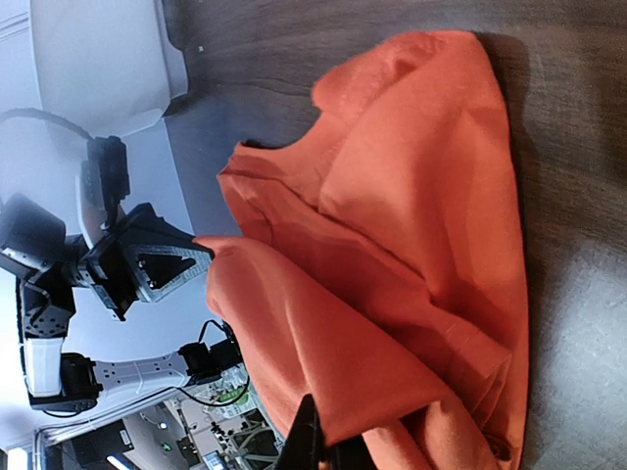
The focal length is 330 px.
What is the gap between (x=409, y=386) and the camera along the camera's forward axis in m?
0.081

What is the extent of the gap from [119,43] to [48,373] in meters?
0.433

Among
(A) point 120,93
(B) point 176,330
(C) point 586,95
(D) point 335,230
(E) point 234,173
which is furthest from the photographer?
(B) point 176,330

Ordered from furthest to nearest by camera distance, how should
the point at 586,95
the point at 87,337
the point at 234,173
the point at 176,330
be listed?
the point at 176,330 → the point at 87,337 → the point at 234,173 → the point at 586,95

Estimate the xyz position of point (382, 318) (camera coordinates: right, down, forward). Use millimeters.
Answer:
(23, 31, 115)

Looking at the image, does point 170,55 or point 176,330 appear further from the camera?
point 176,330

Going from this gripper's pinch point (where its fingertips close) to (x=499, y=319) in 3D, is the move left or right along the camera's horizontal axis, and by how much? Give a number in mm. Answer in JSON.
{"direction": "right", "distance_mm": 56}

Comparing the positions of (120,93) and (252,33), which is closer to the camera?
(252,33)

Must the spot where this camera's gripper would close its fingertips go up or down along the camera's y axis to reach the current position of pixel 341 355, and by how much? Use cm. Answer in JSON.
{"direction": "up", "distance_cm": 2.1}

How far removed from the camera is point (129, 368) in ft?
1.663

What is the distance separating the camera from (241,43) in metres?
0.196

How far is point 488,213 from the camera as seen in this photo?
0.271 ft

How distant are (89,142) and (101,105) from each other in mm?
128

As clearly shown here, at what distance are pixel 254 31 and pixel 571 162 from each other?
0.603 ft

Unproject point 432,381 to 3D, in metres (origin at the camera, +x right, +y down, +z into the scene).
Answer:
(0.032, 0.042, 0.084)

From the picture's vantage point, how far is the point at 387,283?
0.116 m

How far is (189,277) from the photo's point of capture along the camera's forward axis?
255mm

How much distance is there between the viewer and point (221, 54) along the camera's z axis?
23.0 cm

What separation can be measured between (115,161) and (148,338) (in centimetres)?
71.4

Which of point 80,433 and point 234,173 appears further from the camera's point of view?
point 80,433

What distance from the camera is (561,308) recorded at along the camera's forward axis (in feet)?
0.268

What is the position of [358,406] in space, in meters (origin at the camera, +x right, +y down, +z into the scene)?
(0.010, 0.042, 0.072)

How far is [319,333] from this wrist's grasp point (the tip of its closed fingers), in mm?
25

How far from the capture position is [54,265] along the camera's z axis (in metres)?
0.247

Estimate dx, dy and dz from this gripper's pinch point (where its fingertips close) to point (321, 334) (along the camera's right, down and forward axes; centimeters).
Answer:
(-0.1, -2.5, 0.3)

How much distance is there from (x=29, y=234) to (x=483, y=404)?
33.0cm
